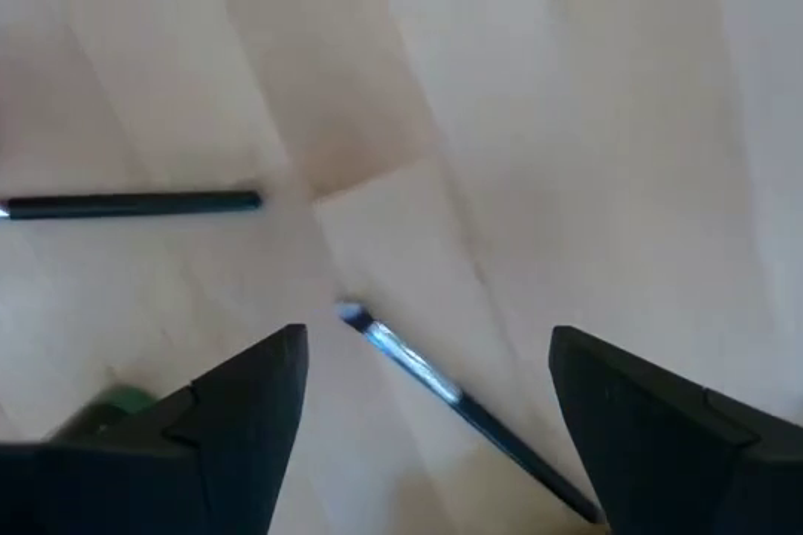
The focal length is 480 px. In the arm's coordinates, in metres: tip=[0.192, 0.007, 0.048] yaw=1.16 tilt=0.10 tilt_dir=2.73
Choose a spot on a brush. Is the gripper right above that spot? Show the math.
Brush: pixel (431, 381)
Where the gripper would land: (419, 271)
Offset right in the picture ≈ 0.005 m
Offset up in the picture ≈ -0.041 m
Picture right, in the arm's axes = (cos(yaw), sin(yaw)) = (cos(1.16), sin(1.16)) = (0.399, 0.917)
Picture up, in the arm's axes = (-sin(yaw), cos(yaw)) = (-0.917, 0.399)
Move = offset right · picture right + offset up · picture up = 0.005 · (0.399, 0.917) + (-0.041) · (-0.917, 0.399) = (0.040, -0.012) m
Target = tip + move = (0.192, 0.007) + (0.040, -0.012) = (0.232, -0.005) m
Distance to move = √(0.040² + (-0.012)²) = 0.042 m
Lined up (within 0.02 m)? 0.042 ≥ 0.02, so no
